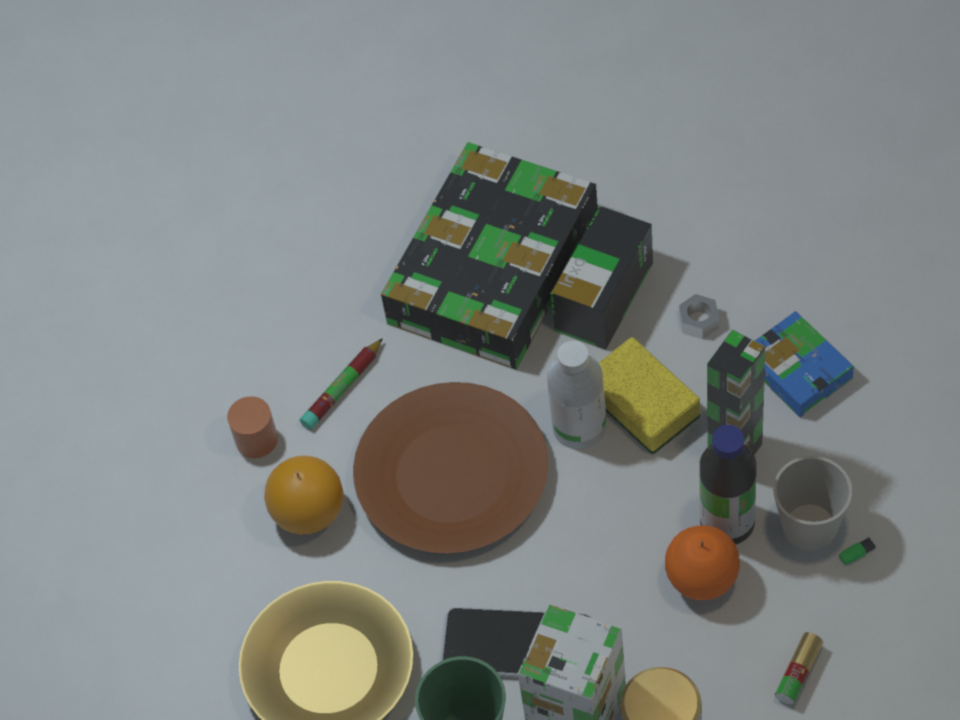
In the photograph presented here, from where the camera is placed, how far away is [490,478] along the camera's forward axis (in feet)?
8.09

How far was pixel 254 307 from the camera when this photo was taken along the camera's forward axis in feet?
8.55

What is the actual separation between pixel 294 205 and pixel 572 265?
0.35m

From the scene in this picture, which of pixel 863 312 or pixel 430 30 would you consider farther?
pixel 430 30

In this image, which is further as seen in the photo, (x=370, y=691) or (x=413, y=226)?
(x=413, y=226)

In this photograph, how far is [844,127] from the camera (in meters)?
2.67

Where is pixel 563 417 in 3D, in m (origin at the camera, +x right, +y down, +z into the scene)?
(0.084, 0.058, 2.433)

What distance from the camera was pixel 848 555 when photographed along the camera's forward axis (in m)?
2.38

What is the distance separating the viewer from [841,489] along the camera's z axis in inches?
93.24

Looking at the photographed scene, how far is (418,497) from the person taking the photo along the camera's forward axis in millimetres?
2461

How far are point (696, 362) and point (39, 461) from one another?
690mm

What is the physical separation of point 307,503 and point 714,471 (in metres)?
0.41

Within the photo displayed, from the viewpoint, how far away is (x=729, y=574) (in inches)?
92.00

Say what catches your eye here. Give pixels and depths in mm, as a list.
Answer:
- sponge (646,396): 2464 mm
- plug (856,551): 2382 mm

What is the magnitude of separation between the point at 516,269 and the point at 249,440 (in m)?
0.33

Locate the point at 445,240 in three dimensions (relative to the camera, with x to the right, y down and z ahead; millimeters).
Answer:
(-36, -126, 2558)

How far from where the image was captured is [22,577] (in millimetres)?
2454

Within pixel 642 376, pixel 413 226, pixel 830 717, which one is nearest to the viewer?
pixel 830 717
